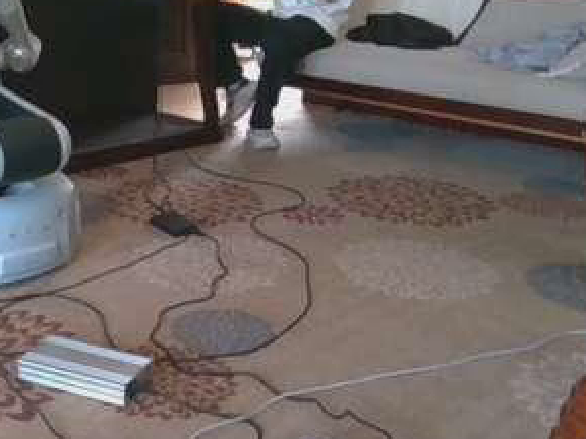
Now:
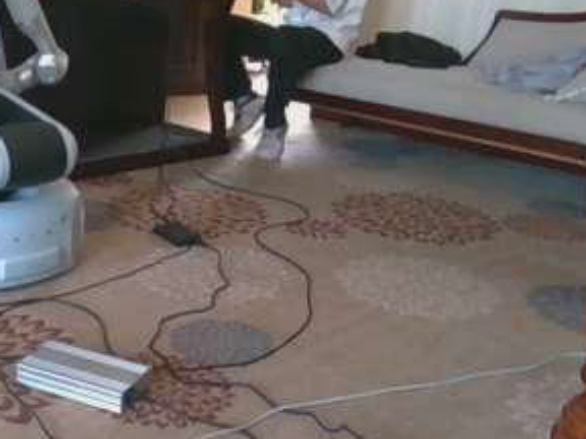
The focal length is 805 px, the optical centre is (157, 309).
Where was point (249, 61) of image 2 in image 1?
[239, 48]
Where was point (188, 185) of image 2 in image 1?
[183, 175]
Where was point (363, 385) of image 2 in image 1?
[365, 370]
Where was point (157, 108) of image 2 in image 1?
[150, 98]
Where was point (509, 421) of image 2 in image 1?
[513, 402]
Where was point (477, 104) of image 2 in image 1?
[470, 84]
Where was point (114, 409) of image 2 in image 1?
[118, 402]
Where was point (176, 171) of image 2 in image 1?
[170, 161]
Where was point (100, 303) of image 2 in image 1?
[100, 296]
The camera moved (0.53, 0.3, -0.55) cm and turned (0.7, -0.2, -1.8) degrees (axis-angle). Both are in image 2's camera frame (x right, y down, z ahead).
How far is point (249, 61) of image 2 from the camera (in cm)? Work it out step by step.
Same point in image 1: (239, 48)
Lens distortion: small
Without the rotation = (239, 48) rotated by (-0.7, 0.2, 1.8) degrees = (249, 61)
Shift in x = 249 − 249 = 0 px, too small to triangulate
Estimated depth ≈ 371.9 cm
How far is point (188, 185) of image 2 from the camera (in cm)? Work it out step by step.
Same point in image 1: (183, 175)
Lens distortion: small
Without the rotation = (183, 175) rotated by (-0.7, 0.2, 1.8) degrees = (190, 186)
Shift in x = 190 − 188 = 2 px, too small to triangulate
Estimated depth ≈ 307.7 cm
